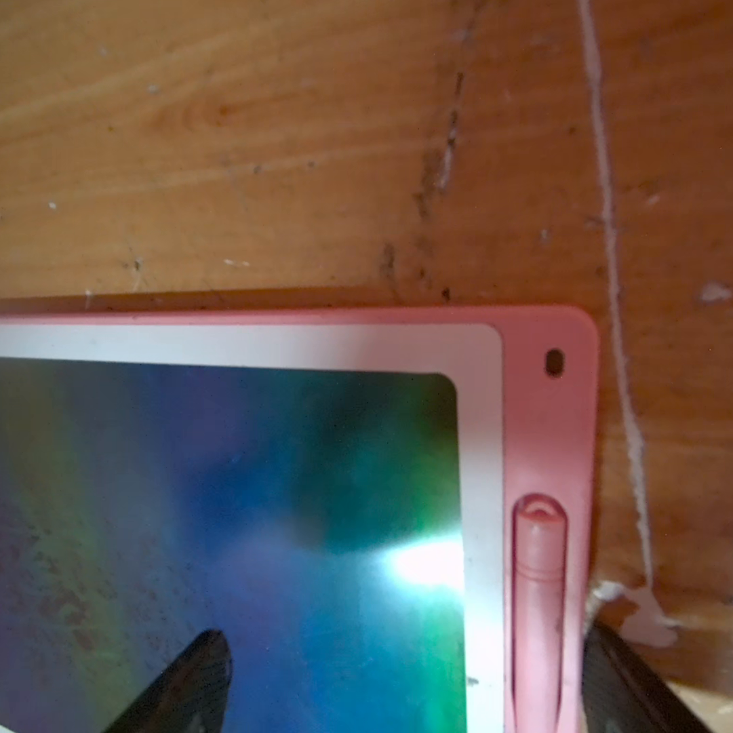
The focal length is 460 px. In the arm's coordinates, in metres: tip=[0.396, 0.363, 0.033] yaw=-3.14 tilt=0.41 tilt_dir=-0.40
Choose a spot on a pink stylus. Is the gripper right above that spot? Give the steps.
Pink stylus: pixel (540, 595)
Where the gripper would land: (428, 622)
Offset right in the image ≈ 0.023 m
Offset up in the image ≈ 0.014 m
Image right, in the arm's axes = (cos(yaw), sin(yaw)) = (cos(-3.14), sin(-3.14)) = (-1.000, -0.002)
Image up, in the arm's axes = (-sin(yaw), cos(yaw)) = (0.002, -1.000)
Move = offset right * image right + offset up * image up = 0.023 * (-1.000, -0.002) + 0.014 * (0.002, -1.000) = (-0.023, -0.014) m
Goal = tip + move = (0.396, 0.363) + (-0.023, -0.014) = (0.373, 0.349) m
Length of the move = sqrt((-0.023)^2 + (-0.014)^2) = 0.027 m
Lined up (within 0.02 m)? 0.027 >= 0.02, so no
